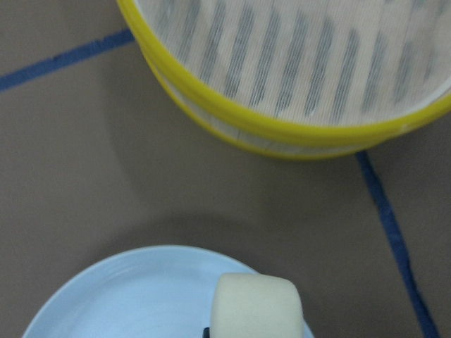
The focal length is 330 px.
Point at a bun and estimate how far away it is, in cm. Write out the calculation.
Pixel: (258, 305)
Endpoints: (212, 305), (301, 305)
Span in the image = 301 - 212 = 89 px
Physical span: about 3.1 cm
Depth = focal length * physical span / span in the image = 330 * 3.1 / 89 = 11.5 cm
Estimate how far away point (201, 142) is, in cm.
22.5
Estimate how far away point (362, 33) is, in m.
0.203
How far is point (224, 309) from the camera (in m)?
0.110
